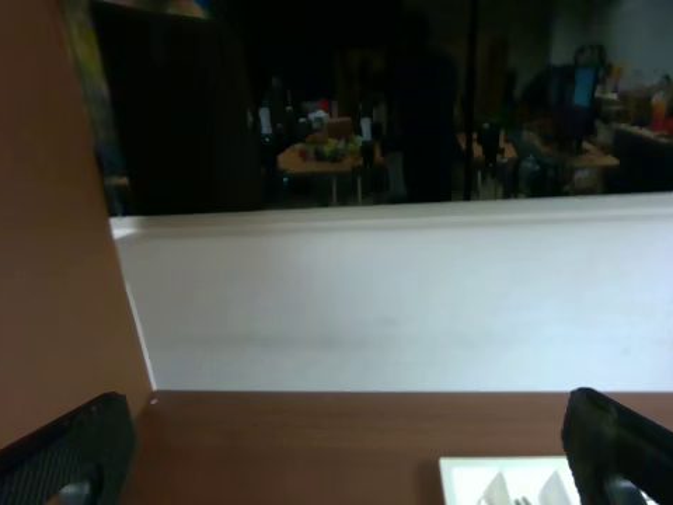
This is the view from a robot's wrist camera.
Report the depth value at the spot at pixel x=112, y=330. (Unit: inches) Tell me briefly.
It's roughly 34.2 inches from the lens.
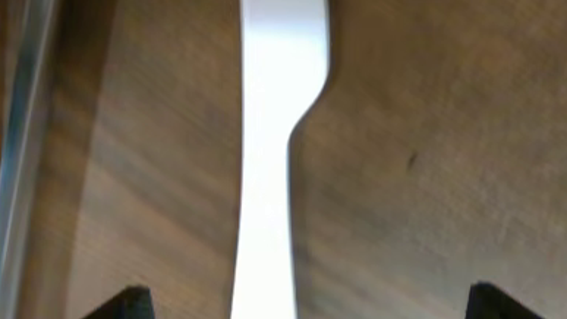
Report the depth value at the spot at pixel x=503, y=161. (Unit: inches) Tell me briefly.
It's roughly 5.0 inches from the lens.
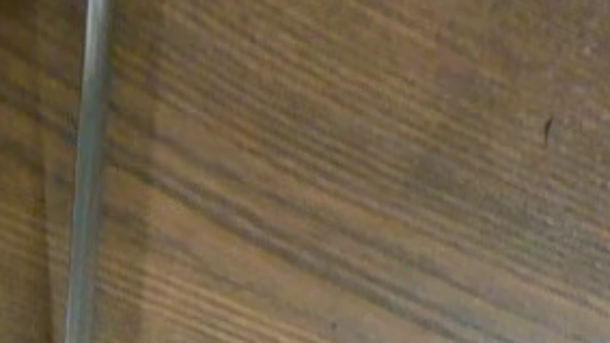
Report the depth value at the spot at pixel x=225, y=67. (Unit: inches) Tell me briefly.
It's roughly 6.2 inches from the lens.
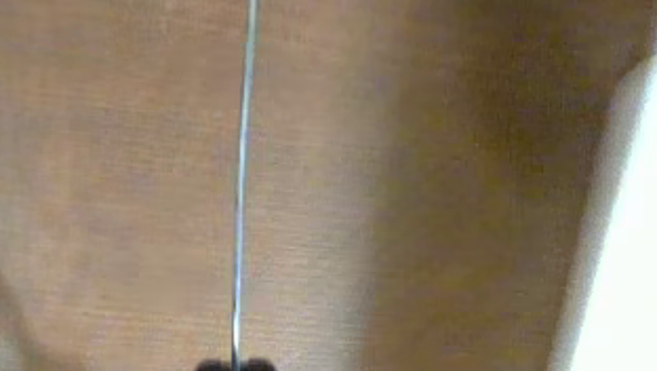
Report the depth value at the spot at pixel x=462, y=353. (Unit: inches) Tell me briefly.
It's roughly 6.7 inches from the lens.
